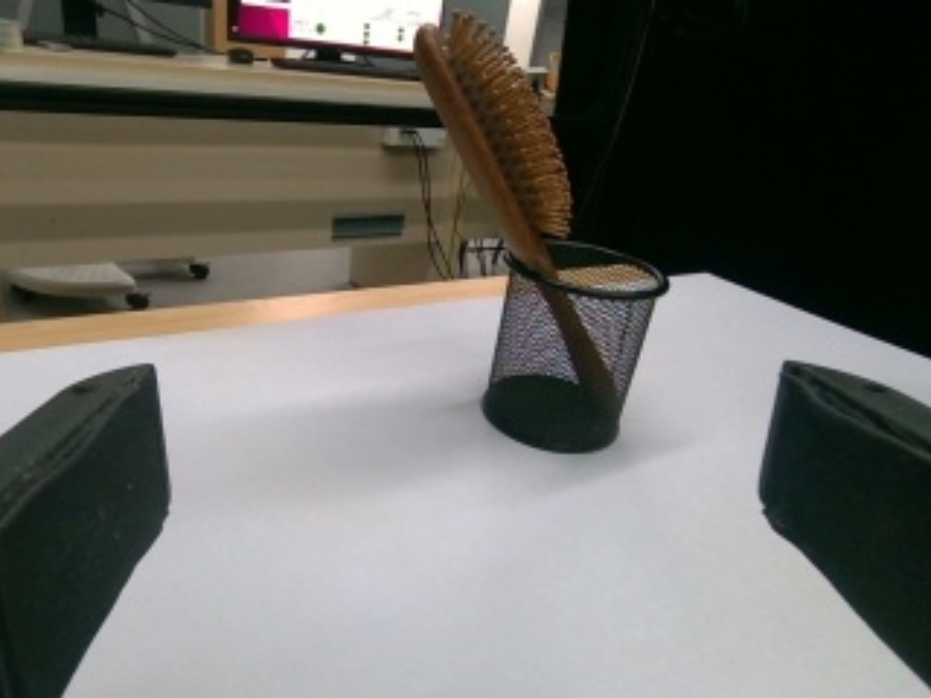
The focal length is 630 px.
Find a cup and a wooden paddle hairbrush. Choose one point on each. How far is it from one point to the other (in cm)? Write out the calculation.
Cup: pixel (574, 315), depth ≈ 32.0 cm
Wooden paddle hairbrush: pixel (475, 82), depth ≈ 28.4 cm
Gap in the image plane ≈ 11.7 cm
Depth gap = 32.0 − 28.4 = 3.6 cm
Straight-line distance = √(gap in the image plane² + depth gap²) = √(11.7² + 3.6²) = 12.2 cm
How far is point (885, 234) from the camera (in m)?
1.203
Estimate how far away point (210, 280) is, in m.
2.228
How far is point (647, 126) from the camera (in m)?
1.489
